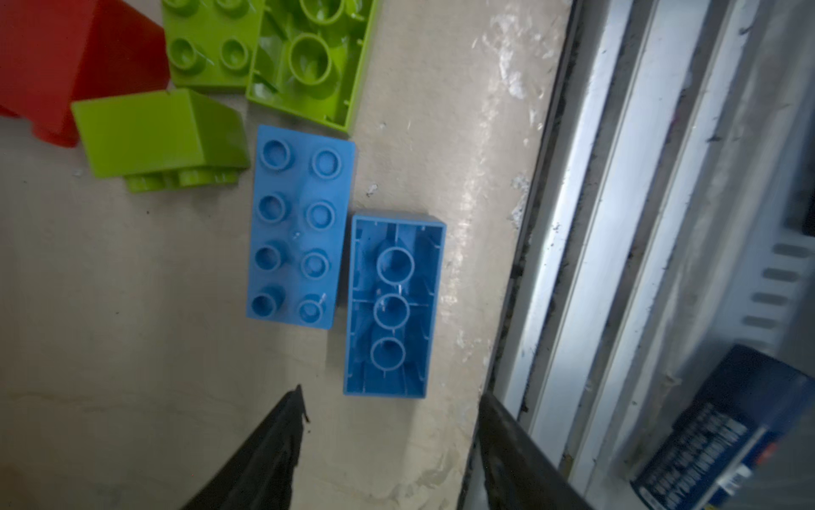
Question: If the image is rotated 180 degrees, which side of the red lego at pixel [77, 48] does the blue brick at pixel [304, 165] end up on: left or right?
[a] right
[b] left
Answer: b

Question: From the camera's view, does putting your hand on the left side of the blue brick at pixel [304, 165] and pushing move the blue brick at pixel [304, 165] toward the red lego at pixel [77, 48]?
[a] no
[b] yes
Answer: a

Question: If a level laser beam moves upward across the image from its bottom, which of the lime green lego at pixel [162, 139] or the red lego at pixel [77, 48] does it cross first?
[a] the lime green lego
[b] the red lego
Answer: a

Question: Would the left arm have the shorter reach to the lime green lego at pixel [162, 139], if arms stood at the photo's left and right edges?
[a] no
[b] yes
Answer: b

